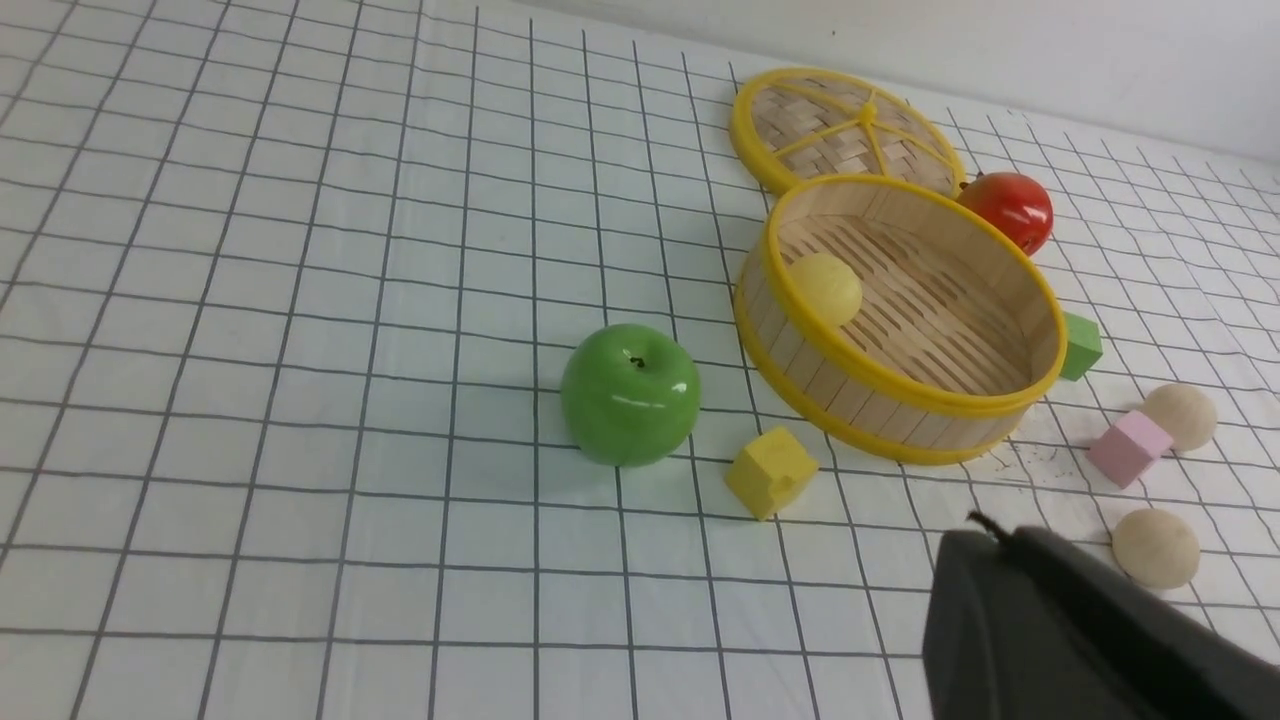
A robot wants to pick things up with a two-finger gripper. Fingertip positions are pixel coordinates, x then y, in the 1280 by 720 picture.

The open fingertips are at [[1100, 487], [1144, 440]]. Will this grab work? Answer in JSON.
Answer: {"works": true}

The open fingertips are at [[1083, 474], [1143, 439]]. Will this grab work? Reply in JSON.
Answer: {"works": true}

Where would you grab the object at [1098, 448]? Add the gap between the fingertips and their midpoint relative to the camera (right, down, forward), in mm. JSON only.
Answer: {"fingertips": [[1083, 410], [1153, 510]], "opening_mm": 84, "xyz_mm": [328, 61, 632]}

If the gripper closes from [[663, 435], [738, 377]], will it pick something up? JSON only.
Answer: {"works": false, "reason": "misses"}

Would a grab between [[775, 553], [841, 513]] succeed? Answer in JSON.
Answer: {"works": false, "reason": "misses"}

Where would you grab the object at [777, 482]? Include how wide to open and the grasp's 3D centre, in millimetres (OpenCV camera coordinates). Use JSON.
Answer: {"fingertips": [[696, 460], [825, 523]], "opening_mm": 83, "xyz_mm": [68, 71, 531]}

